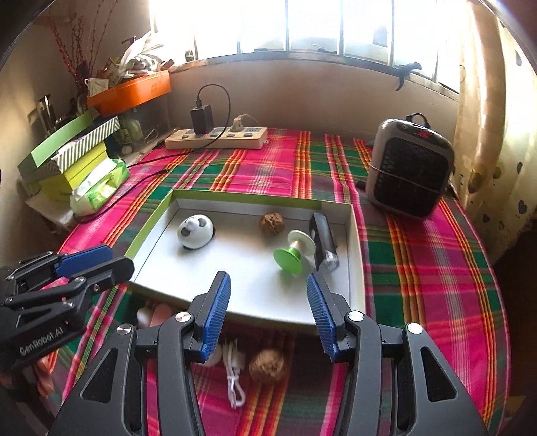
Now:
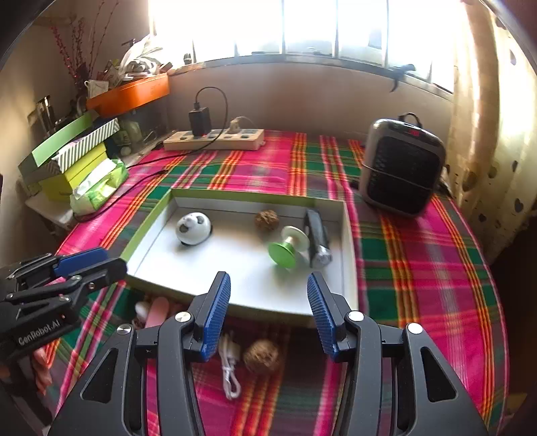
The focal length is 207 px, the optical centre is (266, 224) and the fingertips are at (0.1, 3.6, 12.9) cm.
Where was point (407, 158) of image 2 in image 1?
[415, 160]
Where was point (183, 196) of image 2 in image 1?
[185, 197]
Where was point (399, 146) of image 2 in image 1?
[407, 147]
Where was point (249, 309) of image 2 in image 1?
[254, 318]
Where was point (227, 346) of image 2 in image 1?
[231, 355]
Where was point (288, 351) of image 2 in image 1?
[293, 359]
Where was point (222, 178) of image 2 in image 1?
[224, 178]
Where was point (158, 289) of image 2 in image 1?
[160, 295]
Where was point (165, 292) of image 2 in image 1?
[167, 299]
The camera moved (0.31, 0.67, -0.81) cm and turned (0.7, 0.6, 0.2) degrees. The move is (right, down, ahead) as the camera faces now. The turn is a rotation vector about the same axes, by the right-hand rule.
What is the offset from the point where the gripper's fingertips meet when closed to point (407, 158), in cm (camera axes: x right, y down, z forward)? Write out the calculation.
Match in image 1: (415, 160)
Lens distortion: too large to triangulate
Depth by eye ≈ 21.0 cm
Right of the camera ≈ 18.0 cm
Down from the camera ≈ -8.5 cm
From the fingertips = (right, down, depth) - fingertips = (18.0, -8.5, 21.0) - (0.1, 3.6, 12.9) = (17.9, -12.1, 8.1) cm
Between the fingers? no
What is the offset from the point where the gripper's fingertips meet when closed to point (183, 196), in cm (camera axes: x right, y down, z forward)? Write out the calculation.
Match in image 1: (185, 197)
Lens distortion: small
Without the rotation = (185, 197) rotated by (-0.7, -0.6, -0.2) degrees = (183, 200)
Parallax in y = 200 - 196 = 4 px, too small to triangulate
Depth by eye ≈ 27.9 cm
Right of the camera ≈ -12.0 cm
Down from the camera ≈ -4.1 cm
From the fingertips = (right, down, depth) - fingertips = (-12.0, -4.1, 27.9) - (0.1, 3.6, 12.9) = (-12.1, -7.7, 15.0) cm
Between the fingers? no
